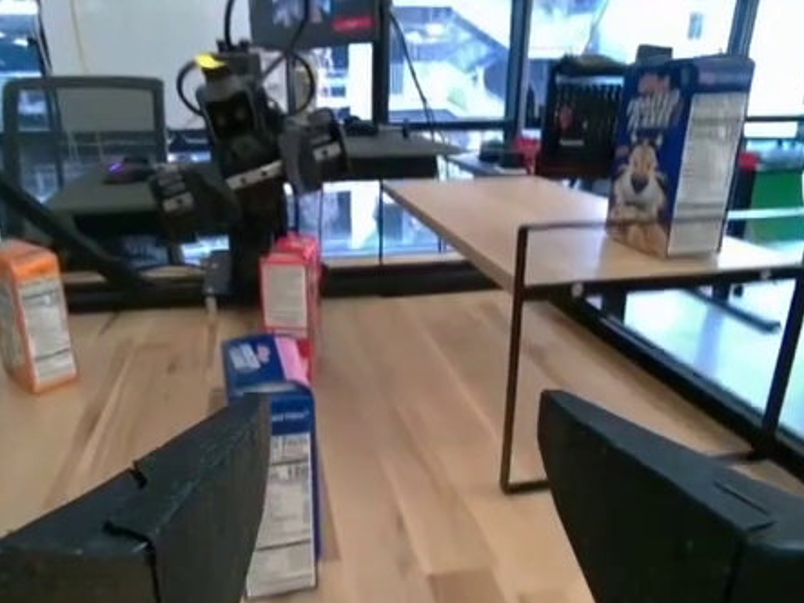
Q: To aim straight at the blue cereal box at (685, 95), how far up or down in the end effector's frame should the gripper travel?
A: Up 0.054 m
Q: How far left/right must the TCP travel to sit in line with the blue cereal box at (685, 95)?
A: Right 0.187 m
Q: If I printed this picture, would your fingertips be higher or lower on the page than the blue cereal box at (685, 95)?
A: Lower
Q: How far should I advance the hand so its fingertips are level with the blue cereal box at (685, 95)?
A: 0.281 m
